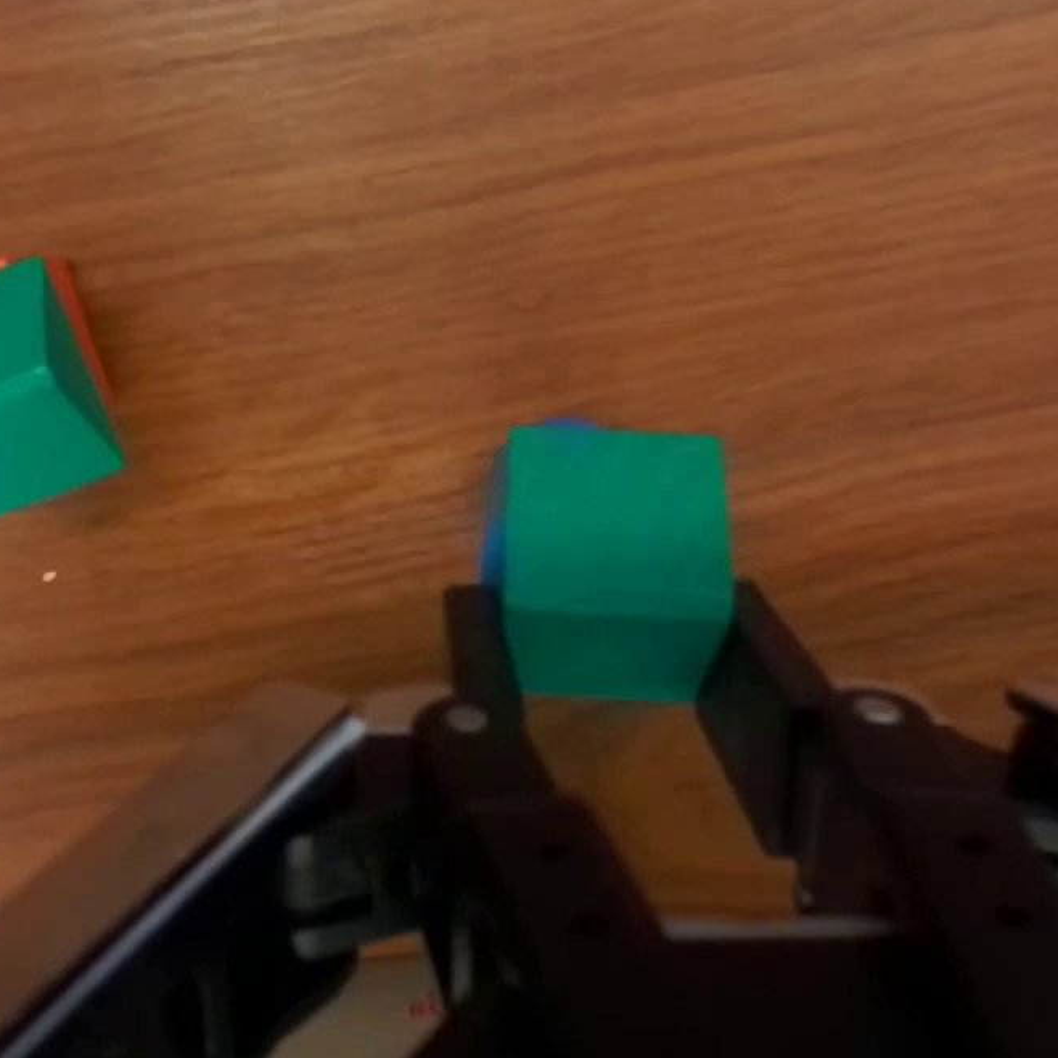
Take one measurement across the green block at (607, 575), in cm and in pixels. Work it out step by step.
True size ≈ 4.1 cm
Opposite edges: (601, 700), (616, 429)
Size in pixels = √((616 − 601)² + (700 − 429)²) = 271 px
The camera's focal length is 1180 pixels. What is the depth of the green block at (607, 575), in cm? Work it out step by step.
Distance from the camera = focal length × true size / size in pixels = 1180 × 4.1 / 271 = 17.9 cm
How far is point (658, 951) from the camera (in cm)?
8.4
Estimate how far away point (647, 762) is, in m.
0.264
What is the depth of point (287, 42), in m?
0.231
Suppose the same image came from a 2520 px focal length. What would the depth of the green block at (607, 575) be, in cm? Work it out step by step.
Distance from the camera = focal length × true size / size in pixels = 2520 × 4.1 / 271 = 38.1 cm
